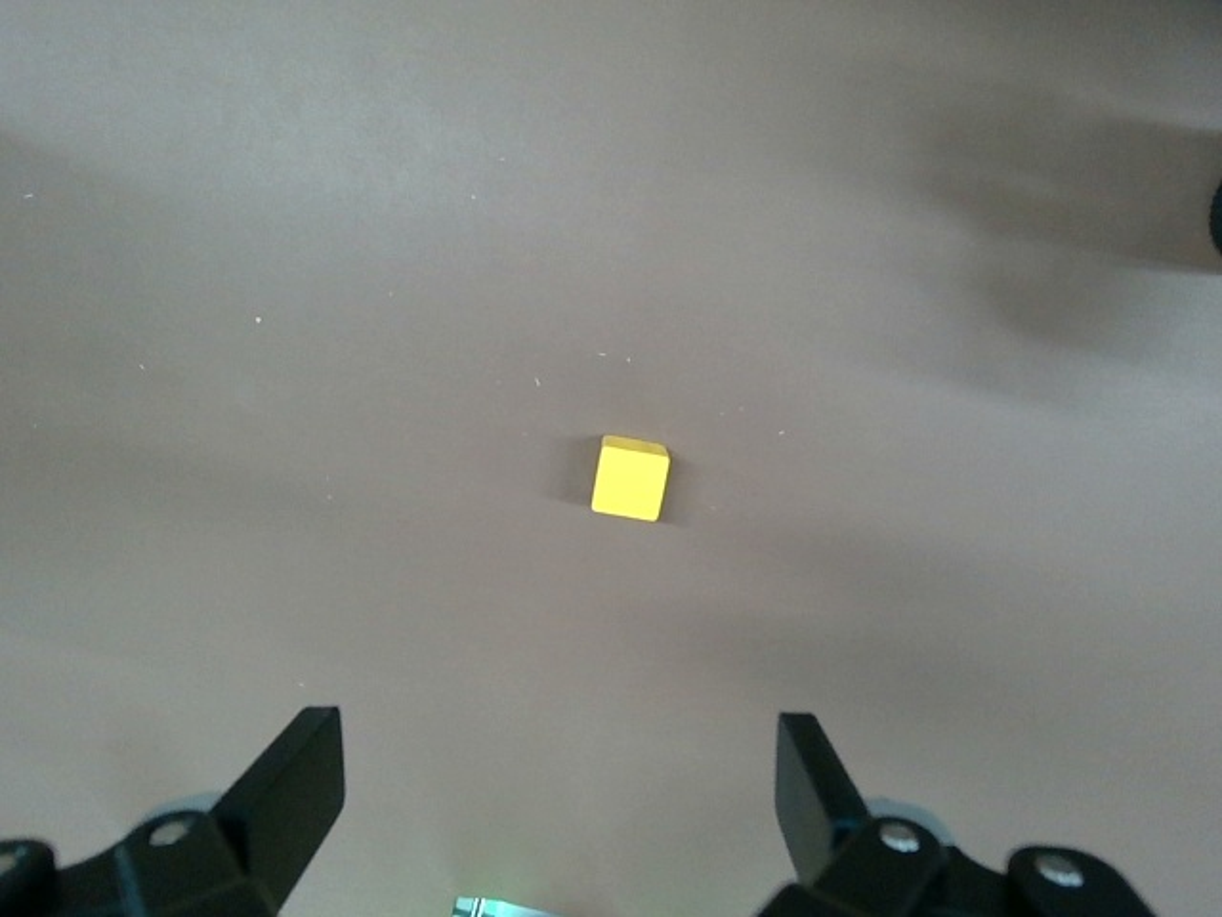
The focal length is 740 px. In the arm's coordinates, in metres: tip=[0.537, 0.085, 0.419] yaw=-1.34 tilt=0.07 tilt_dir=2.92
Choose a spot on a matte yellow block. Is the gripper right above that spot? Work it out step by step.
Matte yellow block: at (631, 482)
Going straight down, the gripper lands at: (611, 449)
Offset right in the image ≈ 0.014 m
Offset up in the image ≈ -0.025 m
Image right, in the arm's axes = (cos(yaw), sin(yaw)) = (cos(-1.34), sin(-1.34)) = (0.229, -0.973)
Image up, in the arm's axes = (-sin(yaw), cos(yaw)) = (0.973, 0.229)
Move = offset right * image right + offset up * image up = 0.014 * (0.229, -0.973) + (-0.025) * (0.973, 0.229) = (-0.021, -0.019) m
Target = tip + move = (0.537, 0.085) + (-0.021, -0.019) = (0.516, 0.066) m
Length of the move = sqrt((-0.021)^2 + (-0.019)^2) = 0.028 m
Lined up (within 0.02 m)? 0.028 >= 0.02, so no
